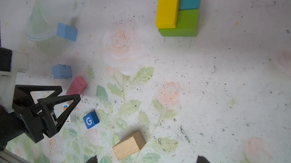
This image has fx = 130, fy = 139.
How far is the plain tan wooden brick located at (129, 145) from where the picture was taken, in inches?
9.8

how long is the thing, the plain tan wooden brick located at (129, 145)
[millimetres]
66

